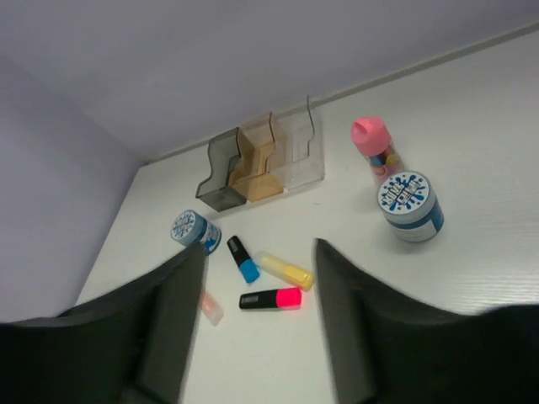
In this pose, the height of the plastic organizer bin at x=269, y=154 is 7 centimeters.
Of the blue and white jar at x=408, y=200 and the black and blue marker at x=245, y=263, the black and blue marker is less tall.
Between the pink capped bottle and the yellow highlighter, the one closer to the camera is the pink capped bottle.
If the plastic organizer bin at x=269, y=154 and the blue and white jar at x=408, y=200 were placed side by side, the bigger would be the plastic organizer bin.
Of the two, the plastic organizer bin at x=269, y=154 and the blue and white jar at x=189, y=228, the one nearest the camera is the blue and white jar.
